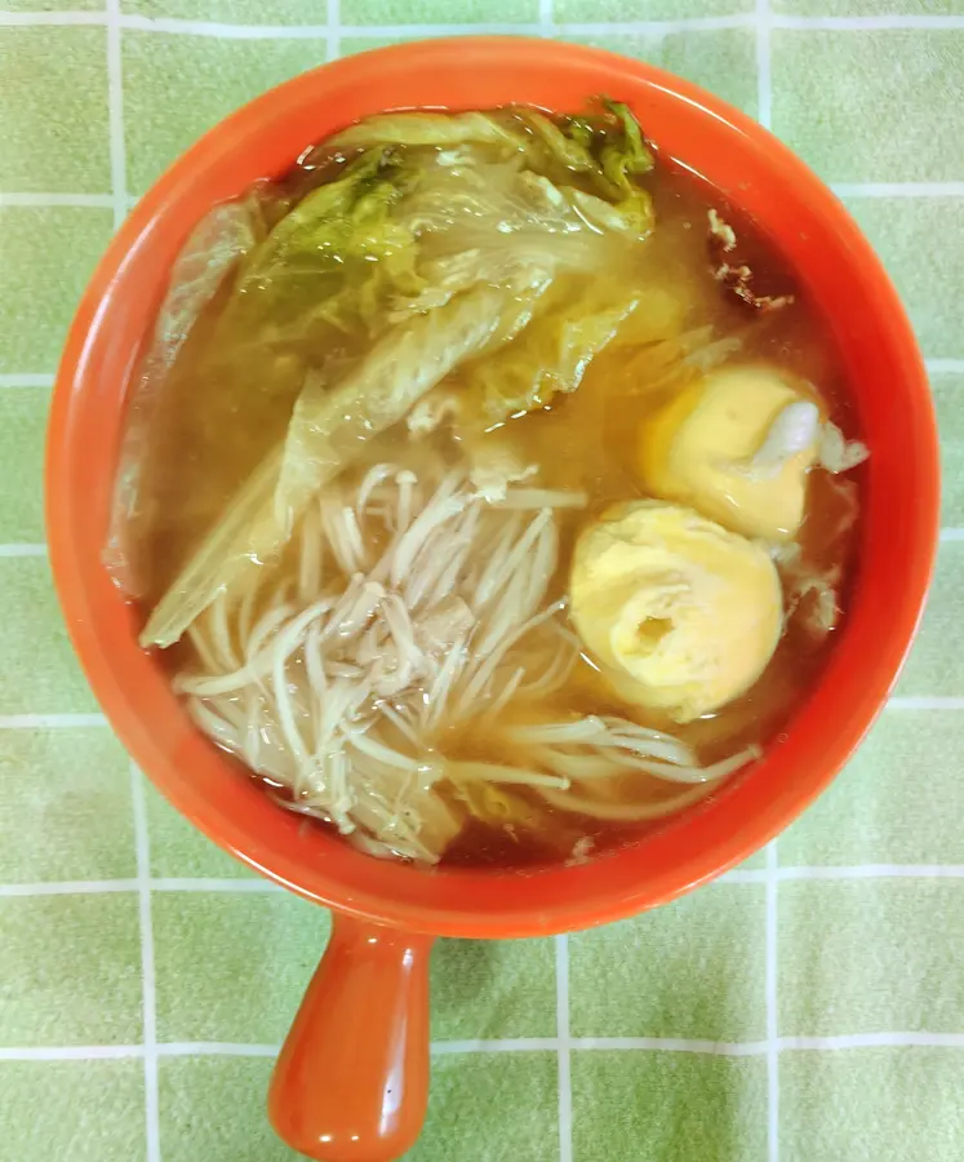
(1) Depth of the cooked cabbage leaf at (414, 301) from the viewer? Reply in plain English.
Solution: From the viewpoint of this photo, the cooked cabbage leaf at (414, 301) is 0.275 m away.
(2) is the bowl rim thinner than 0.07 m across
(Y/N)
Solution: N.
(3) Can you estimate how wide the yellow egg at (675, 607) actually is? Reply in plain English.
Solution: To grasp the yellow egg at (675, 607), the gripper must open about 0.040 m.
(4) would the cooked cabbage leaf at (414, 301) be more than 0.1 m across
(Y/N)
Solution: N.
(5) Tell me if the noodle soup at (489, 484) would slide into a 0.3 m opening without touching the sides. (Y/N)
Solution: Y.
